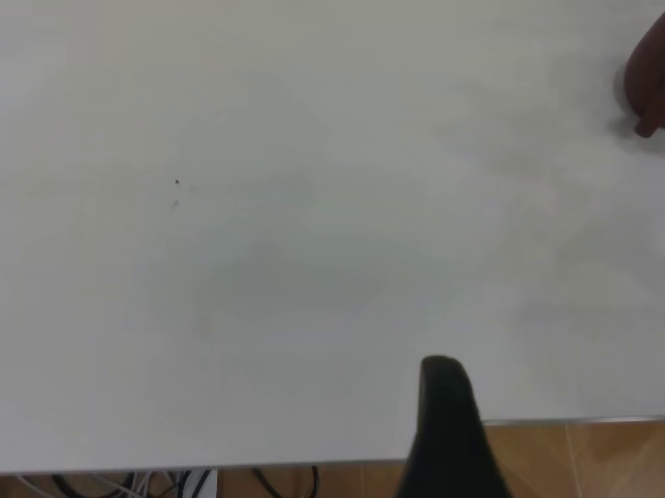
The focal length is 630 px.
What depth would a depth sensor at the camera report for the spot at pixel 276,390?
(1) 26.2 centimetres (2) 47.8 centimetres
2
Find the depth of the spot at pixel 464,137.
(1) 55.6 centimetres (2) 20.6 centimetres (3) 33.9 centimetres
1
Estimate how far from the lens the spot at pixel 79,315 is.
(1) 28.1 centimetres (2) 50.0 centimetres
2
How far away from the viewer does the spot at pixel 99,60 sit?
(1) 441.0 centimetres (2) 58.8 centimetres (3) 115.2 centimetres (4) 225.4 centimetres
2
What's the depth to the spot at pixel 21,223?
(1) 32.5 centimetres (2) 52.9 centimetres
2
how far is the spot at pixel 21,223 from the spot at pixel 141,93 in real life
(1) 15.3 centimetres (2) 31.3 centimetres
1
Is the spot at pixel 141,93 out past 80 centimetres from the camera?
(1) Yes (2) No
2
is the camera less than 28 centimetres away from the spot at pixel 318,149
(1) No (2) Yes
1
